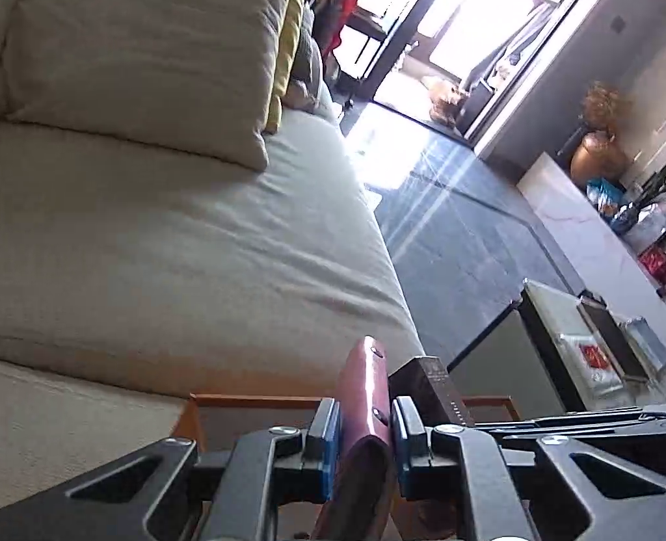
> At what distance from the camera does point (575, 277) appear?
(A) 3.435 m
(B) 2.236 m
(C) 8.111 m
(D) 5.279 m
(B) 2.236 m
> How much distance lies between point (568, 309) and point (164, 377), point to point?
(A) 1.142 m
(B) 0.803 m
(B) 0.803 m
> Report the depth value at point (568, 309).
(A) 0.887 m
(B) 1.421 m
(A) 0.887 m
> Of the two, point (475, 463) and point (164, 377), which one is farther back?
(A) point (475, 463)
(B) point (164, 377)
(B) point (164, 377)
